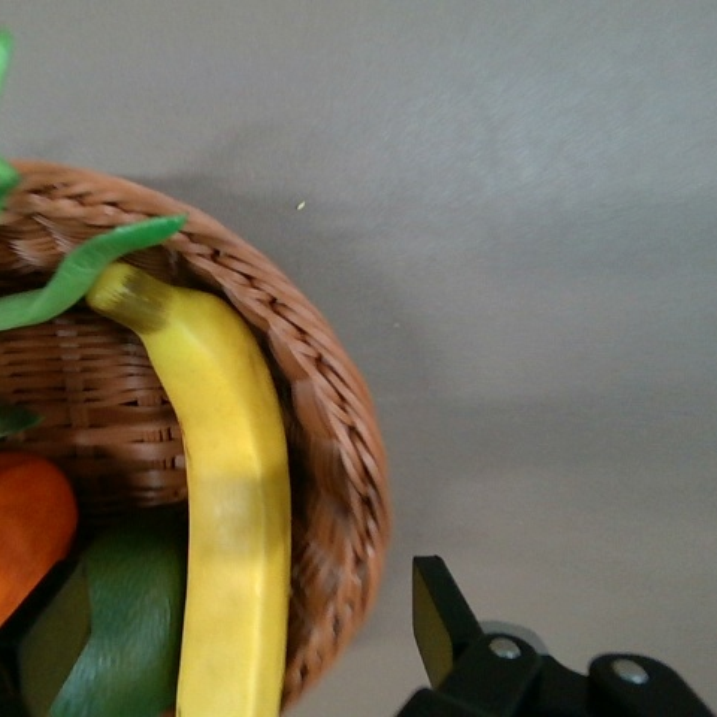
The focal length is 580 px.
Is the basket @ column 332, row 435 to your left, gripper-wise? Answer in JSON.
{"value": false}
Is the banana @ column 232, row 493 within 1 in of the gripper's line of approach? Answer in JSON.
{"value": true}
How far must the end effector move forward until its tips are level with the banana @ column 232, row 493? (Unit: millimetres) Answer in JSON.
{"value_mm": 48}
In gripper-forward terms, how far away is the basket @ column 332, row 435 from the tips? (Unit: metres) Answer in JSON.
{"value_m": 0.04}
